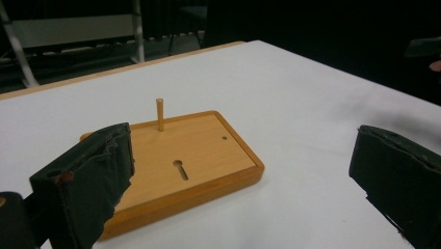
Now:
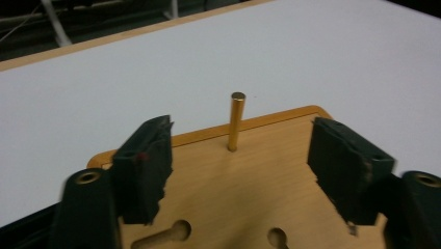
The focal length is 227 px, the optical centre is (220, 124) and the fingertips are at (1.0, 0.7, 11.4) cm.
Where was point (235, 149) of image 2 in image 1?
[162, 130]
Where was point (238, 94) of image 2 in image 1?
[160, 99]
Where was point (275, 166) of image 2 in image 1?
[185, 137]
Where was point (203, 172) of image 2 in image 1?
[143, 140]
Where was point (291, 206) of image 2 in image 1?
[190, 151]
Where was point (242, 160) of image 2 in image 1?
[166, 135]
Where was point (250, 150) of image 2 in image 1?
[172, 130]
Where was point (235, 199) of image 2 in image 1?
[159, 150]
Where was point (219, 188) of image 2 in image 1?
[151, 146]
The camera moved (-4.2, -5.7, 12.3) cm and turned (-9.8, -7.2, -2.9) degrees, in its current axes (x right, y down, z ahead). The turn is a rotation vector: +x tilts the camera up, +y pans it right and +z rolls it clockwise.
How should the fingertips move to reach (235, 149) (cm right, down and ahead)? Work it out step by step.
Match in image 1: (162, 130)
Lens distortion: small
Corrected for the turn = (162, 130) rotated by (9.8, 7.2, 2.9) degrees = (192, 89)
Shift in y = 89 - 149 = -60 px
Pixels from centre = 89 - 124 = -35 px
Depth = (focal length · move down - pixels from centre · move ahead) / shift = (227 · (-5.7) - (-35) · 12.3) / (-60) = (-1293.9 - (-430.5)) / (-60) = -863.4 / (-60) = 14.4 cm
Right of the camera = (x - centre x) · depth / focal length = (235 - 220) · 14.4 / 227 = 1.0 cm
Down from the camera = (y - centre y) · depth / focal length = (149 - 124) · 14.4 / 227 = 1.6 cm
From the fingertips = (right, down, depth) - fingertips = (1.0, 1.6, 14.4) - (1.0, 0.7, 11.4) = (0.0, 0.9, 3.0) cm
Between the fingers? no
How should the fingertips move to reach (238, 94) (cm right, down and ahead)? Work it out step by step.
Match in image 1: (160, 99)
Lens distortion: small
Corrected for the turn = (160, 99) rotated by (9.8, 7.2, 2.9) degrees = (191, 57)
Shift in x = 191 - 238 = -47 px
Pixels from centre = 191 - 220 = -29 px
Depth = (focal length · move right - pixels from centre · move ahead) / shift = (227 · (-4.2) - (-29) · 12.3) / (-47) = (-953.4 - (-356.7)) / (-47) = -596.7 / (-47) = 12.7 cm
Right of the camera = (x - centre x) · depth / focal length = (238 - 220) · 12.7 / 227 = 1.0 cm
Down from the camera = (y - centre y) · depth / focal length = (94 - 124) · 12.7 / 227 = -1.7 cm
From the fingertips = (right, down, depth) - fingertips = (1.0, -1.7, 12.7) - (1.0, 0.7, 11.4) = (0.0, -2.4, 1.3) cm
Between the fingers? no
